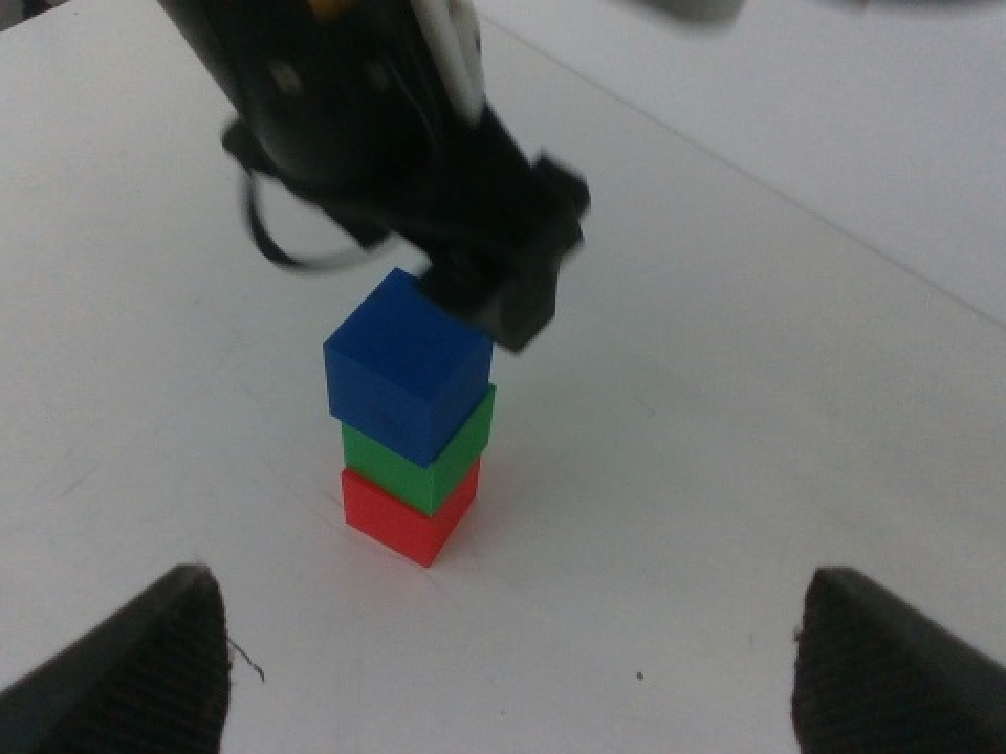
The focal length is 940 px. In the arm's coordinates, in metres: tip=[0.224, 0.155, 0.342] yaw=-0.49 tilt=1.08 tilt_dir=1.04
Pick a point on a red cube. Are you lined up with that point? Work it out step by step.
Red cube: at (407, 514)
Spot straight below the gripper: below the picture
Gap right in the picture ≈ -0.016 m
Gap up in the picture ≈ 0.193 m
Picture right, in the arm's axes = (cos(yaw), sin(yaw)) = (cos(-0.49), sin(-0.49)) = (0.882, -0.471)
Picture up, in the arm's axes = (-sin(yaw), cos(yaw)) = (0.471, 0.882)
Move = gap right × picture right + gap up × picture up = -0.016 × (0.882, -0.471) + 0.193 × (0.471, 0.882) = (0.077, 0.178) m
Target = tip + move = (0.224, 0.155) + (0.077, 0.178) = (0.301, 0.333) m
Length of the move = √(0.077² + 0.178²) = 0.194 m
Lined up (within 0.02 m)? 0.194 ≥ 0.02, so no
